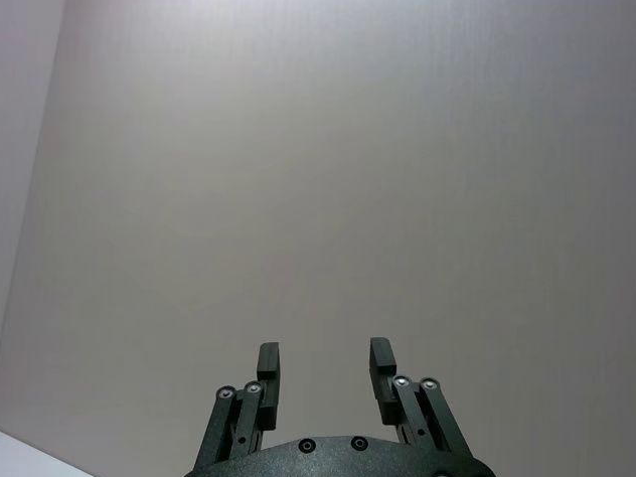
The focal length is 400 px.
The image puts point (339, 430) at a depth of 39.6 cm.
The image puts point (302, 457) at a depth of 9.7 cm.
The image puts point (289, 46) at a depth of 50.0 cm.
